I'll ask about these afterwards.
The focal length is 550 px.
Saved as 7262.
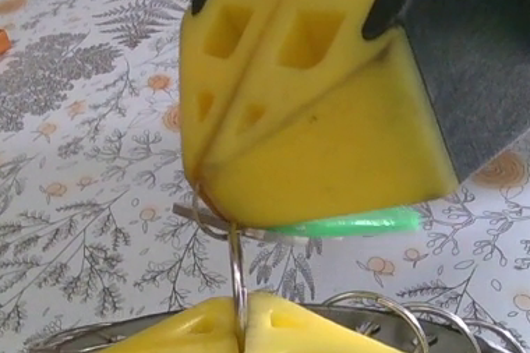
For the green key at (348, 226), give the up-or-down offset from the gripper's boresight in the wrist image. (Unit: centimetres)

up: 1.5

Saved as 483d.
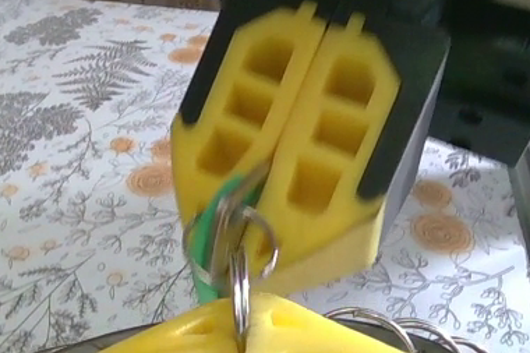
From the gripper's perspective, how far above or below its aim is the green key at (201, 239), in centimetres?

up: 0.2

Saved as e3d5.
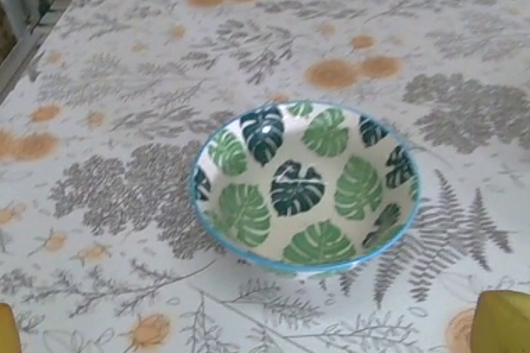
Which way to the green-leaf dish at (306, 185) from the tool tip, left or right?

right

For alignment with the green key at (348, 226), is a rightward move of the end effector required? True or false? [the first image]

True.

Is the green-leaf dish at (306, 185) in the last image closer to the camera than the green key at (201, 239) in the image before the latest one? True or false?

False.

